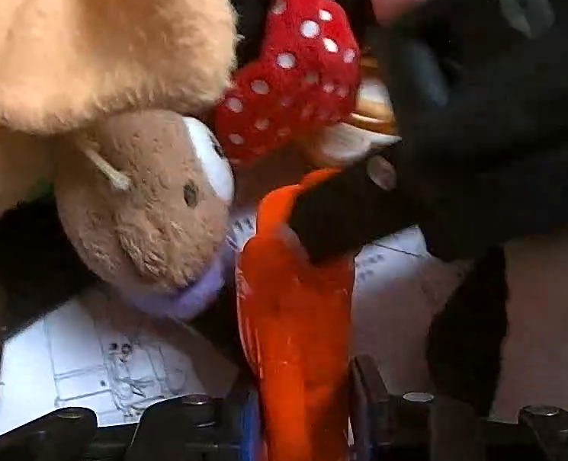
Question: what's the real distance the spot at pixel <88, 357> to the spot at pixel <120, 146>
Tell me briefly.
Answer: Looks like 9.3 cm.

Question: Which is more close to camera, the spot at pixel <267, 254> or the spot at pixel <88, 357>? Tell me briefly.
Answer: The spot at pixel <267, 254>, by the look of it.

Question: Which sits in front relative to the camera, the spot at pixel <376, 13> or the spot at pixel <12, 454>? Answer in a sentence.
Answer: The spot at pixel <12, 454> is the nearer one.

Question: What distance is the orange toy located at <297, 324> from the camera at? Tell me briefly.
Answer: Depth: 13.0 cm.

Question: how far the orange toy located at <297, 324> from the spot at pixel <376, 13>
Tell me briefly.
Answer: Somewhere around 9.8 cm.

Question: Out of the spot at pixel <167, 27> and the spot at pixel <120, 146>, which one is the farther away? Tell me briefly.
Answer: The spot at pixel <120, 146>, by depth.

Question: Tell me the distance from the viewpoint to the spot at pixel <300, 375>. Answer in a sentence.
Answer: I'd estimate 12.8 cm.

